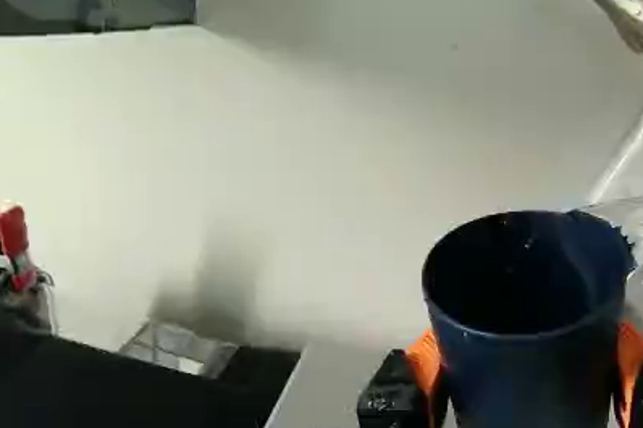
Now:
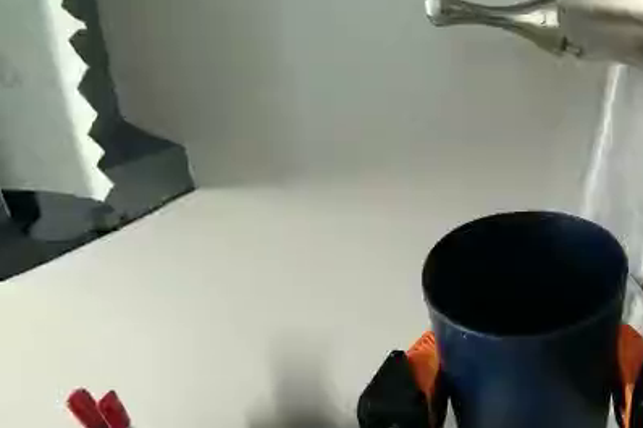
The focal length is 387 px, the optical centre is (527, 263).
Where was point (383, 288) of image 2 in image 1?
[358, 209]
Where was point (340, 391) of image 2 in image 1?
[270, 296]
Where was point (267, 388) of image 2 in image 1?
[191, 266]
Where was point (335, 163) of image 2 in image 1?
[359, 62]
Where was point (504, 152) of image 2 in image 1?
[534, 124]
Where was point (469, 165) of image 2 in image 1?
[495, 122]
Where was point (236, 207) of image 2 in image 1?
[232, 62]
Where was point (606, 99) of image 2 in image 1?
out of view
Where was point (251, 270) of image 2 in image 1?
[222, 136]
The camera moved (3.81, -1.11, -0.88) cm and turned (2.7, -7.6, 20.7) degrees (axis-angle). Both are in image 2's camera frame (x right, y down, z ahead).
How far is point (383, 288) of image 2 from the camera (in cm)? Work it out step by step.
In image 1: (358, 209)
Lens distortion: small
Corrected for the turn = (358, 209) rotated by (-2.7, 7.6, -20.7) degrees = (411, 280)
Disparity in x = 411 - 383 = 28 px
Pixels from centre = 411 - 527 = -116 px
Depth = (focal length * move right - pixels from centre * move ahead) / disparity = (387 * 3.81 - (-116) * (-0.88)) / 28 = (1474.47 - 102.08) / 28 = 1372.39 / 28 = 49.0 cm
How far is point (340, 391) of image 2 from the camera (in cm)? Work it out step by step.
In image 1: (270, 296)
Lens distortion: small
Corrected for the turn = (270, 296) rotated by (-2.7, 7.6, -20.7) degrees = (364, 386)
Disparity in x = 364 - 340 = 24 px
Pixels from centre = 364 - 527 = -163 px
Depth = (focal length * move right - pixels from centre * move ahead) / disparity = (387 * 3.81 - (-163) * (-0.88)) / 24 = (1474.47 - 143.44) / 24 = 1331.03 / 24 = 55.5 cm
